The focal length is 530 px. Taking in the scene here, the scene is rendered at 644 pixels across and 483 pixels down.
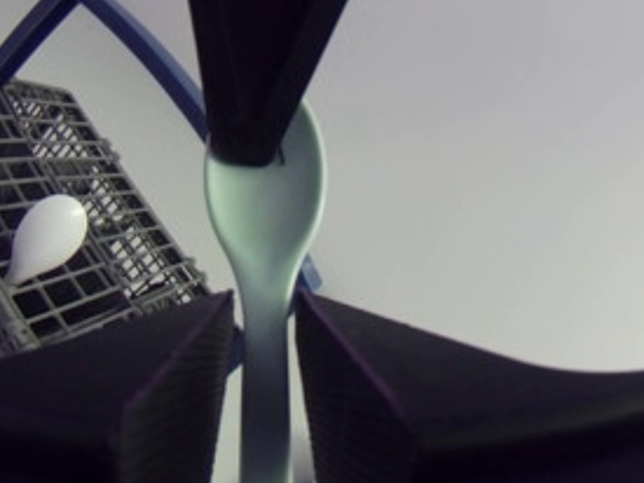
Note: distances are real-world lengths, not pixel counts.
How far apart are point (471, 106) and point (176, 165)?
0.409 meters

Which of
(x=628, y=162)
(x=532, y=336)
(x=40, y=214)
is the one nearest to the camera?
(x=40, y=214)

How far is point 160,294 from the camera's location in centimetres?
28.4

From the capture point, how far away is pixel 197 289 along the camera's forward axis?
0.321m

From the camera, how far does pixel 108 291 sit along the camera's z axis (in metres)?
0.248

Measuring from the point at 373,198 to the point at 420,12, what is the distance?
0.892 ft

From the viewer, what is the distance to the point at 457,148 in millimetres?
706

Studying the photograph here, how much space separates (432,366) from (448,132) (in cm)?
68.4

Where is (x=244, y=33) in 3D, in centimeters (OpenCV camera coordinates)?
(-1.3, -3.5, 8.6)

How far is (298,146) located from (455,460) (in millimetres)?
73

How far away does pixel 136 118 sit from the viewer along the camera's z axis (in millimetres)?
676

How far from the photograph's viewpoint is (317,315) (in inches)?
3.49

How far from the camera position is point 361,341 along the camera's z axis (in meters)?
0.072

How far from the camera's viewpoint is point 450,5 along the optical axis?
2.233 ft

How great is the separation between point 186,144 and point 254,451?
28.00 inches

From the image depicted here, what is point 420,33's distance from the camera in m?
0.699

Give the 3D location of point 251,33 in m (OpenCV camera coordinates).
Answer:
(-0.012, -0.035, 0.086)

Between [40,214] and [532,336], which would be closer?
[40,214]

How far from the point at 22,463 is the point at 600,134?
2.440 ft

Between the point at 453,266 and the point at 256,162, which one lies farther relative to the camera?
the point at 453,266

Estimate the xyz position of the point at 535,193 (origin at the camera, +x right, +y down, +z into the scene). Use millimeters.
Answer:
(290, -57, 681)

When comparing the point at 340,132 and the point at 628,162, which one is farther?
the point at 340,132

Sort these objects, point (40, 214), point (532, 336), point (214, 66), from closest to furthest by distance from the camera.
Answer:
point (214, 66) → point (40, 214) → point (532, 336)
